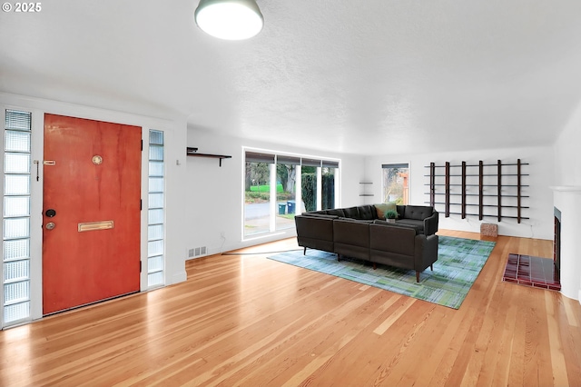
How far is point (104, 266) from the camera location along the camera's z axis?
3332 millimetres

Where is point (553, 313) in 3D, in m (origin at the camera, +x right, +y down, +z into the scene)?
(2.85, 1.30, 3.01)

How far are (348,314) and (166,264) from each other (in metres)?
2.50

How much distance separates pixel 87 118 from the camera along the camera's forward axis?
317 cm

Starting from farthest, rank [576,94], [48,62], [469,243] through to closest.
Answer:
[469,243] → [576,94] → [48,62]

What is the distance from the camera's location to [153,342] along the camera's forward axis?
2500 millimetres

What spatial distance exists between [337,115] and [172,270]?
10.4ft

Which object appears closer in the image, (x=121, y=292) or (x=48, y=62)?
(x=48, y=62)

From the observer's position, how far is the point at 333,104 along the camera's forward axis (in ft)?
11.1

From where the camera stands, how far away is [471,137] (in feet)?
18.4

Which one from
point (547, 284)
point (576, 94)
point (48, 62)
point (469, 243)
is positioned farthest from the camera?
point (469, 243)

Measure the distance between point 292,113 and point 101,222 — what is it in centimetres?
274

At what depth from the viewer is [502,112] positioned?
144 inches

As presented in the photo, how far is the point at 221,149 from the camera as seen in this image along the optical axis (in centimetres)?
562

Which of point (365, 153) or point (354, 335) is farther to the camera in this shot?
point (365, 153)

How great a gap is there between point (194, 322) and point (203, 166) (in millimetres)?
3166

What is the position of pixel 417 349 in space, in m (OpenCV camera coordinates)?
(1.09, 1.34, 2.39)

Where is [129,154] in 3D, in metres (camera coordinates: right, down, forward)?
(-2.03, -0.49, 3.50)

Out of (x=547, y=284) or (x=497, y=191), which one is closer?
(x=547, y=284)

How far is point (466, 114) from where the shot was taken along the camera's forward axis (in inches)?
150

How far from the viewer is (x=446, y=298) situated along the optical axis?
3432 millimetres

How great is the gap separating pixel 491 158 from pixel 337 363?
783 cm

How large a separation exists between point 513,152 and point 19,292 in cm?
995
